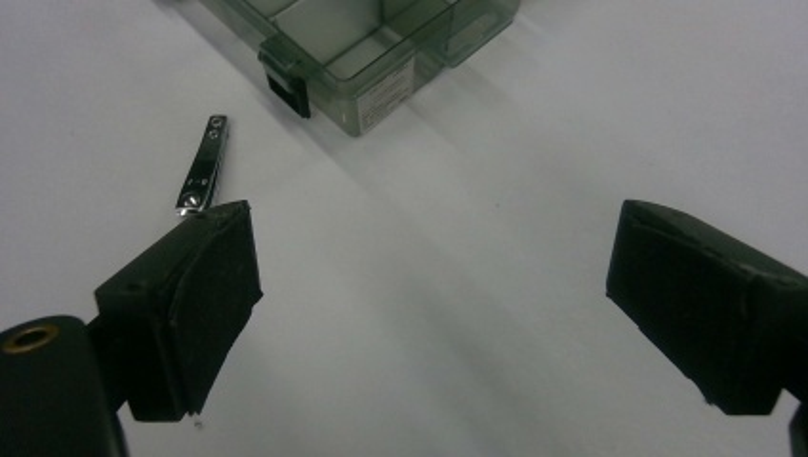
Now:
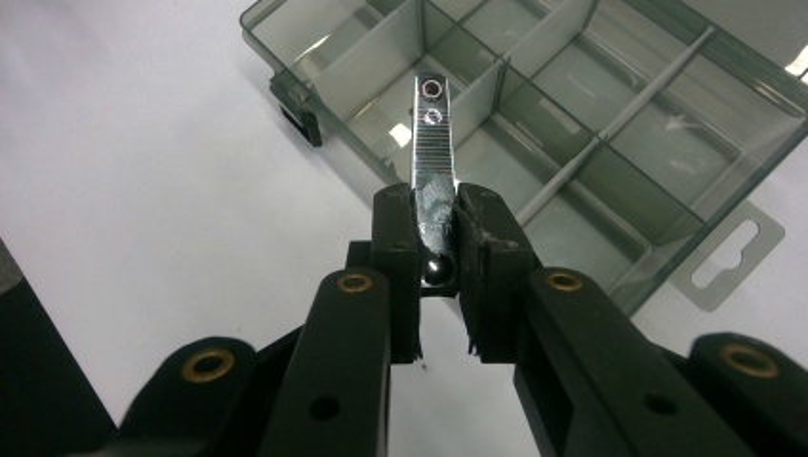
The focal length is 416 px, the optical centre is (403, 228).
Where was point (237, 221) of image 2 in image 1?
[89, 54]
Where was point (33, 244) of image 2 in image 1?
out of view
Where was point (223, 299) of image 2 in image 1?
[63, 111]
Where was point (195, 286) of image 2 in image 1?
[36, 101]
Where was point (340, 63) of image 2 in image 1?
out of view
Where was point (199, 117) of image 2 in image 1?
out of view
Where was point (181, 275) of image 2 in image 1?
[24, 93]
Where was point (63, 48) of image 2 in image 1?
out of view
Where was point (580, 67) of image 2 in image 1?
out of view
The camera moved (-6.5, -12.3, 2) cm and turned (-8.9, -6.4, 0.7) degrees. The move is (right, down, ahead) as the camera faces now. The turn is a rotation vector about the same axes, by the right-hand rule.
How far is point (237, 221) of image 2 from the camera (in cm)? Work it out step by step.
Same point in image 1: (89, 54)
Lens distortion: small
With the camera's turn undone = (89, 54) rotated by (8.9, 6.4, -0.7) degrees = (134, -7)
Shift in y = -7 - 221 = -228 px
Pixels from centre = -7 - 228 = -235 px
Depth = (focal length * move down - pixels from centre * move ahead) / shift = (416 * (-12.3) - (-235) * 2) / (-228) = (-5116.8 - (-470)) / (-228) = -4646.8 / (-228) = 20.4 cm
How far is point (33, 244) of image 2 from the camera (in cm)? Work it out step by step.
Same point in image 1: out of view, so can't triangulate
Depth ≈ 21.0 cm
